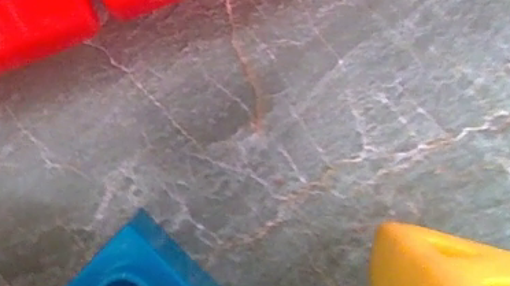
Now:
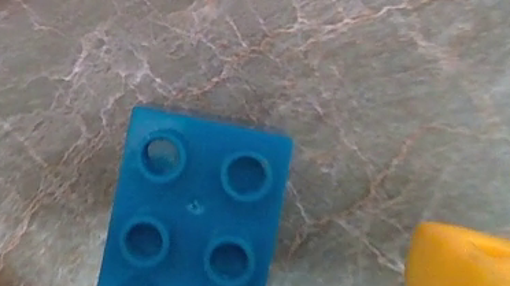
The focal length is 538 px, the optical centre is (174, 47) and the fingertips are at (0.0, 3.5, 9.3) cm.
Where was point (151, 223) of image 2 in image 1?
out of view
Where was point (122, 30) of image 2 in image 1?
[154, 167]
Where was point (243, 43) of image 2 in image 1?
[301, 177]
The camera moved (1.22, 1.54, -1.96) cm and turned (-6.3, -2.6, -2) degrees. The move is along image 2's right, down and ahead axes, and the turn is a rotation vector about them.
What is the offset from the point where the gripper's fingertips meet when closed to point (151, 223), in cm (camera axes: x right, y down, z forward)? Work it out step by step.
Match in image 1: out of view, so can't triangulate
Depth by eye ≈ 10.0 cm
Right of the camera = (x - centre x) · depth / focal length = (151 - 174) · 10.0 / 538 = -0.4 cm
Down from the camera = (y - centre y) · depth / focal length = (223 - 47) · 10.0 / 538 = 3.3 cm
Offset = (right, down, depth) - fingertips = (-0.4, 3.3, 10.0) - (0.0, 3.5, 9.3) = (-0.4, -0.2, 0.7) cm
Between the fingers? maybe
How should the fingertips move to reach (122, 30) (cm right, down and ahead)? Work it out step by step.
Match in image 1: (154, 167)
Lens distortion: small
With the camera's turn undone = (154, 167) rotated by (6.3, 2.6, 2) degrees = (176, 106)
Shift in y = 106 - 30 = 76 px
Pixels from centre = 106 - 47 = 59 px
Depth = (focal length · move down - pixels from centre · move ahead) / shift = (538 · 1.54 - 59 · (-1.96)) / 76 = (828.52 - (-115.64)) / 76 = 944.16 / 76 = 12.4 cm
Right of the camera = (x - centre x) · depth / focal length = (122 - 174) · 12.4 / 538 = -1.2 cm
Down from the camera = (y - centre y) · depth / focal length = (30 - 47) · 12.4 / 538 = -0.4 cm
Offset = (right, down, depth) - fingertips = (-1.2, -0.4, 12.4) - (0.0, 3.5, 9.3) = (-1.2, -3.9, 3.1) cm
Between the fingers? no
